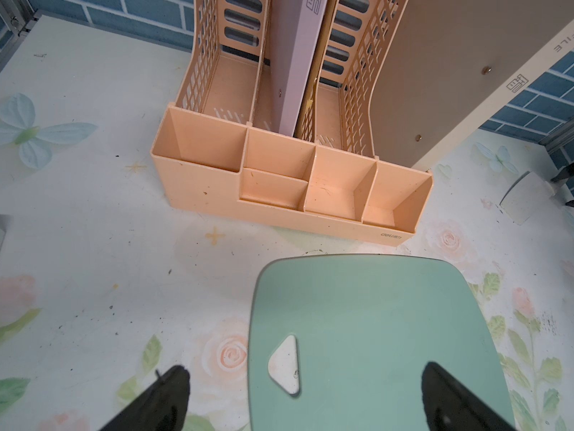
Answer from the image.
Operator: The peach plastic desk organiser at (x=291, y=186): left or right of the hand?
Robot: Left
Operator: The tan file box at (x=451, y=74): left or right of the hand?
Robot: Right
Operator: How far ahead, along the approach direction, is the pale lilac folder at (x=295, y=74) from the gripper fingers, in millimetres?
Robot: 207 mm
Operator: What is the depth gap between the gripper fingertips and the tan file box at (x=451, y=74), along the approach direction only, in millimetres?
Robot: 259 mm
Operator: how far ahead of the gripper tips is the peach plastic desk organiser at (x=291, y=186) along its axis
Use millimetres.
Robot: 226 mm
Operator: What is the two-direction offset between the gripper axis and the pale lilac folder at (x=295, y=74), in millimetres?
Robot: Left: 9 mm and up: 108 mm
